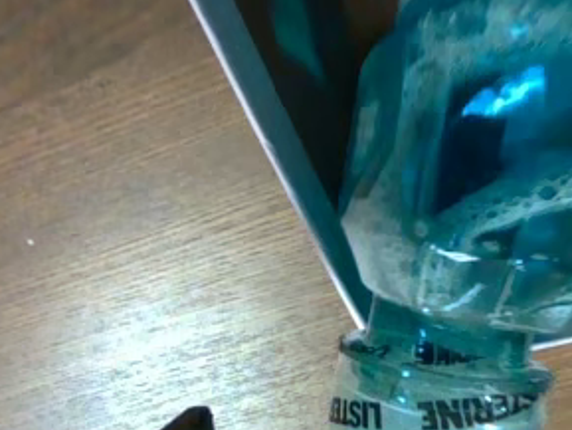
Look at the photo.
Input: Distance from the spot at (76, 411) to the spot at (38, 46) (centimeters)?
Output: 15.6
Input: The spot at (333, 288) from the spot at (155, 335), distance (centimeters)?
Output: 7.4
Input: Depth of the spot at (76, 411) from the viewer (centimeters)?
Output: 28.8
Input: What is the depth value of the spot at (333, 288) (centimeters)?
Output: 22.8
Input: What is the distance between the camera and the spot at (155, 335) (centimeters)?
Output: 25.7
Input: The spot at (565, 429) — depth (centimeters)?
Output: 24.1
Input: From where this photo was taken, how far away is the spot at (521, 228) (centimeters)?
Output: 8.0
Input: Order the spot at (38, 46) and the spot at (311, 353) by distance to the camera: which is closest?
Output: spot at (38, 46)
